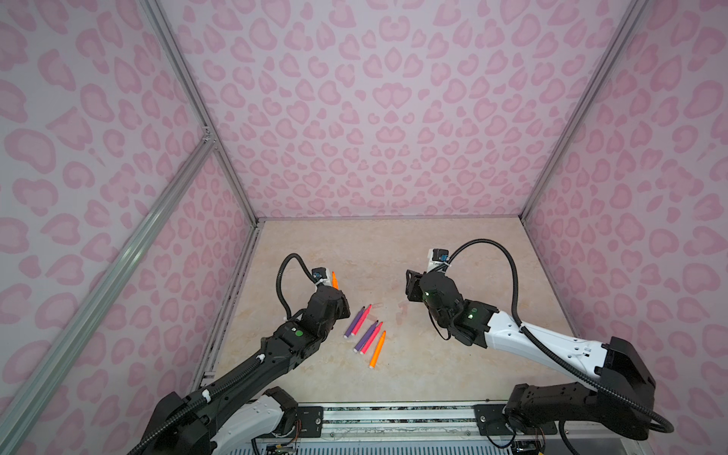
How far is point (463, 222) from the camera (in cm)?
122.3
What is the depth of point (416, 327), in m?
0.920
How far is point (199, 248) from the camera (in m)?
0.920
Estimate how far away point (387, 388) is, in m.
0.810
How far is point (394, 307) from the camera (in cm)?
96.3
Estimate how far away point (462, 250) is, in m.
0.665
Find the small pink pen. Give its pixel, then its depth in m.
(359, 324), 0.918 m
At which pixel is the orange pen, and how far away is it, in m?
(380, 343), 0.879 m
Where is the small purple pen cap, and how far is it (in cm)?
(350, 330), 90.5 cm
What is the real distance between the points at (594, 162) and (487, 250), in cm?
43.9
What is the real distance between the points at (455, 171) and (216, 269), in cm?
95.6
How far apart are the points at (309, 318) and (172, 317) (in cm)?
46.5
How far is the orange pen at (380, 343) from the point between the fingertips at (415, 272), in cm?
26.1
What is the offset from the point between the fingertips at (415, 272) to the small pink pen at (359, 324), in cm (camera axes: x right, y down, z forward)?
-16.5, 18.3, 11.6
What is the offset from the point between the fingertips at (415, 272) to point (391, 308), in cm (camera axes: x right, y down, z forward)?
-5.9, 13.9, 16.0
